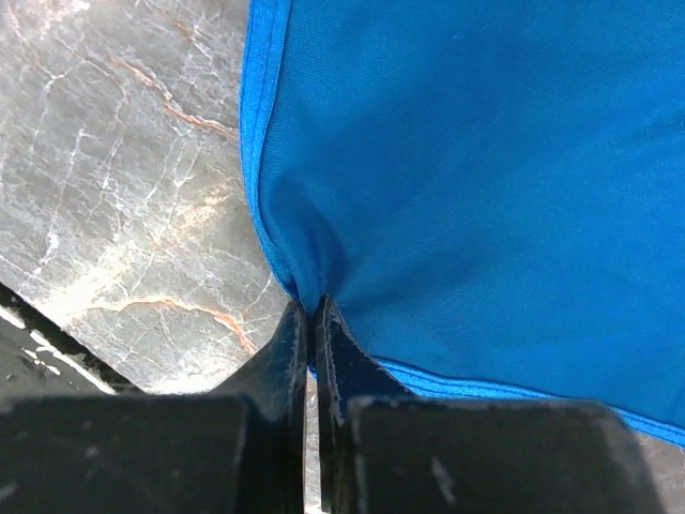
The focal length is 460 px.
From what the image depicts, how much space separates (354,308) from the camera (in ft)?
0.495

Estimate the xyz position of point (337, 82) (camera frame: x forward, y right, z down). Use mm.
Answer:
(113, -1, -42)

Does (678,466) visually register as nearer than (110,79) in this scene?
No

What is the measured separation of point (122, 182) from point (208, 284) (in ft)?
0.130

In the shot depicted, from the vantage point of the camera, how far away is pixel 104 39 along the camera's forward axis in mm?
105

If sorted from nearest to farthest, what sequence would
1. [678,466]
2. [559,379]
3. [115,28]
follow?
[115,28], [559,379], [678,466]

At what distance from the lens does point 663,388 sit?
0.581 ft

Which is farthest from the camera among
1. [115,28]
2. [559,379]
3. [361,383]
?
[559,379]

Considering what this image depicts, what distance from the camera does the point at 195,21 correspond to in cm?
10.4

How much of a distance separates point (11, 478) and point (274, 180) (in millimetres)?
101

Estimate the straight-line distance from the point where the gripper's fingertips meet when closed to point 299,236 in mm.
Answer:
28

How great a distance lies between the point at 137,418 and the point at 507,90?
0.373ft

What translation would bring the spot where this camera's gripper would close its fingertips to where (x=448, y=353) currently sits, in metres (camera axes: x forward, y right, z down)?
(0.015, 0.047, 0.017)

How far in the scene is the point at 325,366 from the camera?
92mm

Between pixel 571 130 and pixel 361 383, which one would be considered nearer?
pixel 361 383

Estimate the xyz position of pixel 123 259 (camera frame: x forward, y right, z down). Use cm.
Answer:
(13.7, -6.7, 0.1)

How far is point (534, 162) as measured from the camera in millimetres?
128

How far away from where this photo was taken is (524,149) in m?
0.126

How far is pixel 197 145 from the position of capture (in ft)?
0.393

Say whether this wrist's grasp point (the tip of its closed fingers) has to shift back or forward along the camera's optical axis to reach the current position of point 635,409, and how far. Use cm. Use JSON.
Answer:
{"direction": "forward", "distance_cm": 3.3}

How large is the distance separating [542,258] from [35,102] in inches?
5.76

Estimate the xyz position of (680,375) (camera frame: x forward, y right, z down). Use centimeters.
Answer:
(17.4, 12.3, 4.3)

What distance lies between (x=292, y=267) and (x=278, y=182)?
26 millimetres

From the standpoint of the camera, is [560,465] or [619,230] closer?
[560,465]

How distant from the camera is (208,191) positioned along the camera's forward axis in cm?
12.7

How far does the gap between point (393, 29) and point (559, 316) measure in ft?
0.348

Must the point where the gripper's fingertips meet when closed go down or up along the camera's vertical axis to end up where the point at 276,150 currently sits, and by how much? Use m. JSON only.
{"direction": "up", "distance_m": 0.045}
